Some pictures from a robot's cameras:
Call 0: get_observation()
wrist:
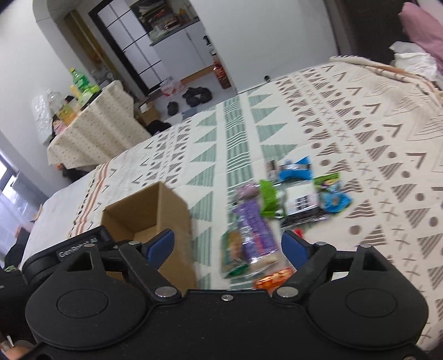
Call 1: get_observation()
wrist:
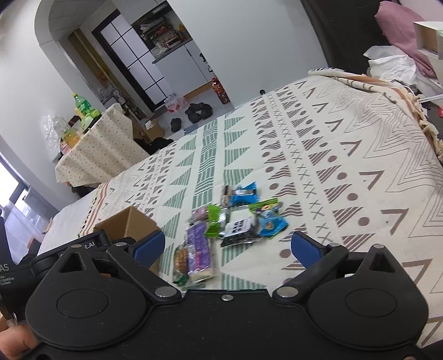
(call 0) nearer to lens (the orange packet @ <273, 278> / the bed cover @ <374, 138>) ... The orange packet
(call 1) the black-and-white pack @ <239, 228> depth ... 0.31 metres
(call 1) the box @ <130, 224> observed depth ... 0.35 metres
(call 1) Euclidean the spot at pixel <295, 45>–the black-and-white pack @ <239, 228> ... 1.50 metres
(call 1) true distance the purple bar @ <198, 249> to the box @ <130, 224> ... 0.14 metres
